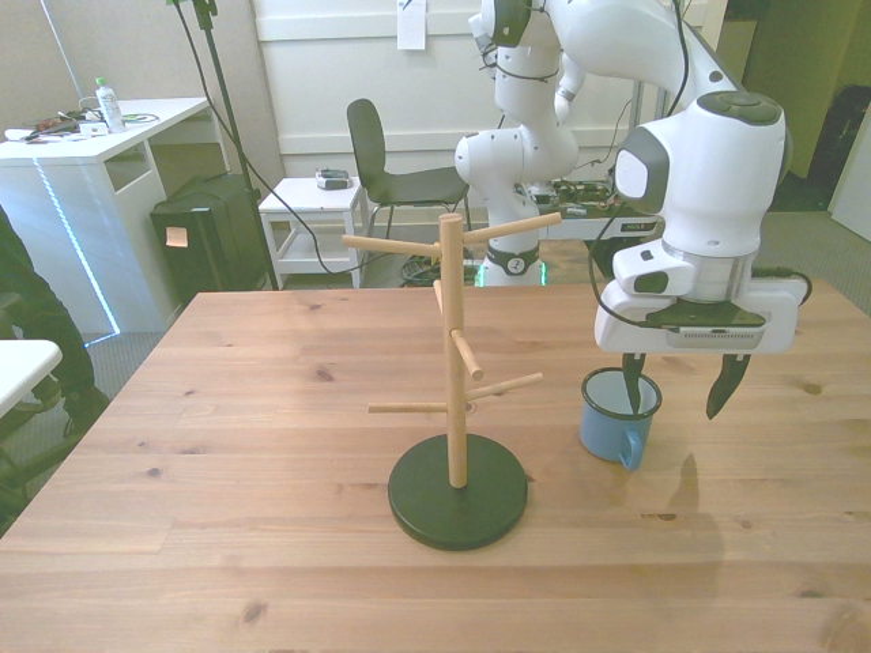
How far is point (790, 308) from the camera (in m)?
0.536
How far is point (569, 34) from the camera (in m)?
0.654
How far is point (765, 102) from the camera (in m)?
0.456
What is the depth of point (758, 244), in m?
0.498
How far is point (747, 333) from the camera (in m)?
0.556
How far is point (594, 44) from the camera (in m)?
0.641
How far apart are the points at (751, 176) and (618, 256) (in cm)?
14.5
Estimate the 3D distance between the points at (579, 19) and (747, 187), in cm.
31.7
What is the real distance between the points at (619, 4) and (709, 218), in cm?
30.2
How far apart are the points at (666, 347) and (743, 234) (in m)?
0.143
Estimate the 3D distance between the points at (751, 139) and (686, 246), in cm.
10.4
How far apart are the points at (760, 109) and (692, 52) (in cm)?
21.8
